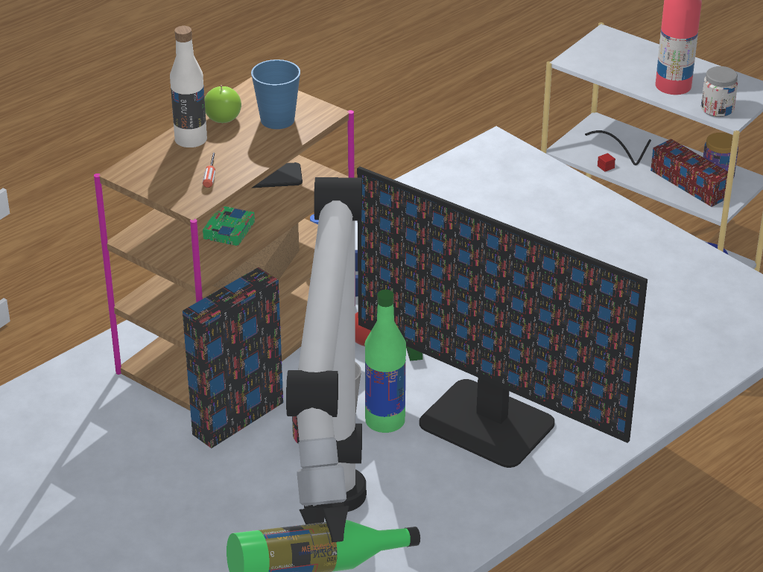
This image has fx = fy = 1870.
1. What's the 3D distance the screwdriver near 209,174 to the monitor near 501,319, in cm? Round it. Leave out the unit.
59
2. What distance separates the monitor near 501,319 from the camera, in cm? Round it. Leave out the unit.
337
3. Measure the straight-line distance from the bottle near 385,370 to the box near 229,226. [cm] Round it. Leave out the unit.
40
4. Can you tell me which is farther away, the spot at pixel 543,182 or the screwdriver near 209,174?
spot at pixel 543,182
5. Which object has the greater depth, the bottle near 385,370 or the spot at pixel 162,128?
spot at pixel 162,128
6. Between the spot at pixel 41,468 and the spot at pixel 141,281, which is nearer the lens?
spot at pixel 41,468
